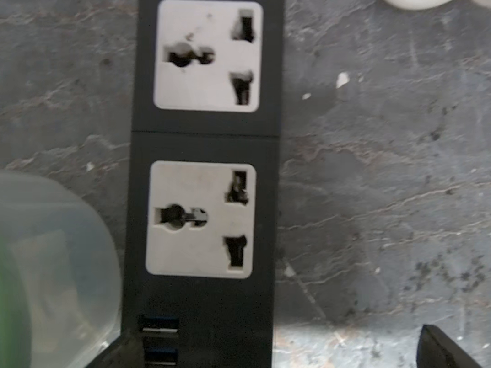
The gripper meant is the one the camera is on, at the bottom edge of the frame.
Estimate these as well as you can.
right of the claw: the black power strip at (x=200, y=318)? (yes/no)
No
